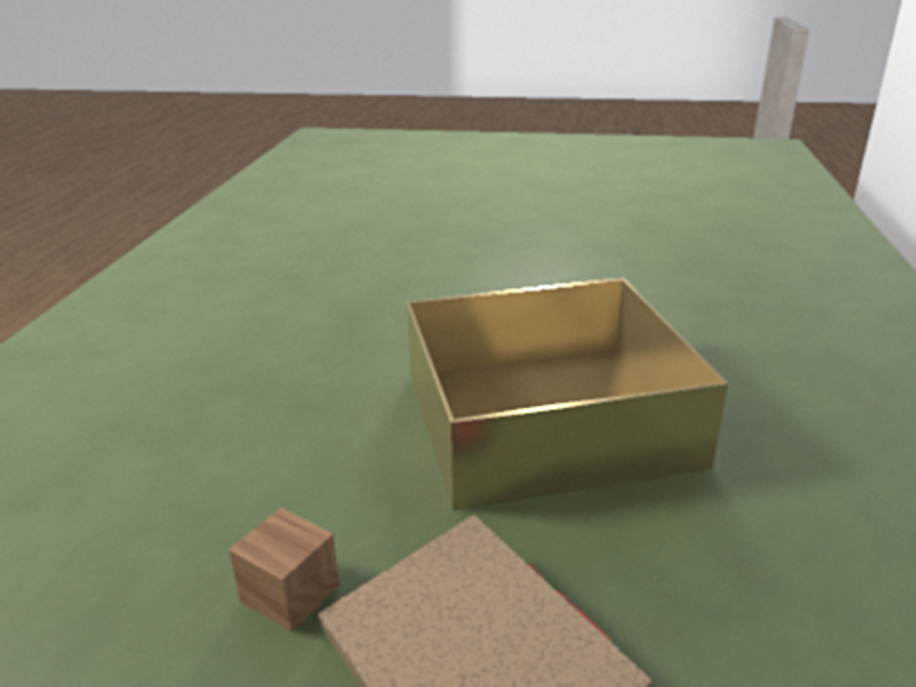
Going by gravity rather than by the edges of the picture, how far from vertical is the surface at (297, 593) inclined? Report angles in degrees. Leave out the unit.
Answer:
0
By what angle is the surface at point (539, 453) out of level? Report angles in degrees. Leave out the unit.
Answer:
90
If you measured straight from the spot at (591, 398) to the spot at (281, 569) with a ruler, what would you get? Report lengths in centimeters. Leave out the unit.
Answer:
31.0
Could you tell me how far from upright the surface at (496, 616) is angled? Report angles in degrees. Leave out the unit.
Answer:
81
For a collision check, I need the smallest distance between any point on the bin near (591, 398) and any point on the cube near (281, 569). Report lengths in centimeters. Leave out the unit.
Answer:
9.5
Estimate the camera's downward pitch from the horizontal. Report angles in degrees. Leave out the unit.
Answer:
29
